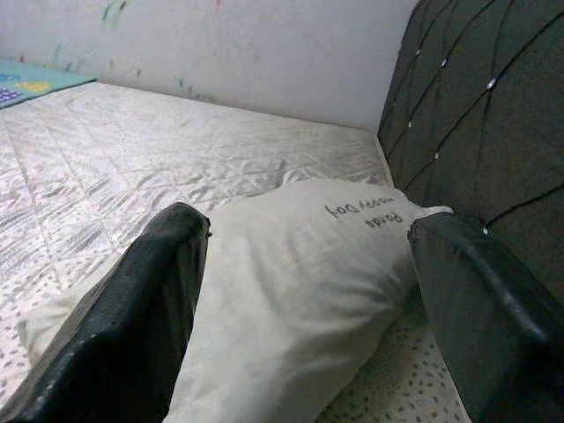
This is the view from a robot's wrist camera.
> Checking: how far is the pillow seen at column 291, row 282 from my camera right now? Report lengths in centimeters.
39.9 cm
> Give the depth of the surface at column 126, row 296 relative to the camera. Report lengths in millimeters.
60 mm
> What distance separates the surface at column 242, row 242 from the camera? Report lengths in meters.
0.437 m
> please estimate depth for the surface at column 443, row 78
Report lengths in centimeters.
79.6 cm
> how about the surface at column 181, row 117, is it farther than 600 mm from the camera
yep
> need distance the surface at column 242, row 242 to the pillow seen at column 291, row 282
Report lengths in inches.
3.2 in
